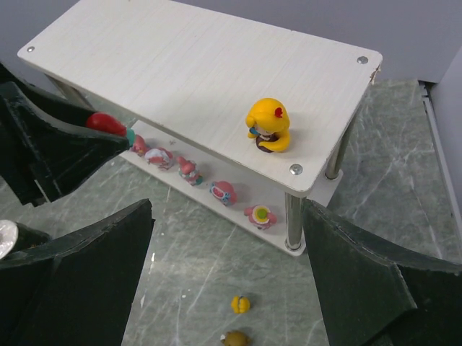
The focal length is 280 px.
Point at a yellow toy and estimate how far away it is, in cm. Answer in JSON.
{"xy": [267, 120], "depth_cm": 23.7}
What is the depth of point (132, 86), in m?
0.362
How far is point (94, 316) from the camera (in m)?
0.091
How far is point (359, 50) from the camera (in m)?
0.328
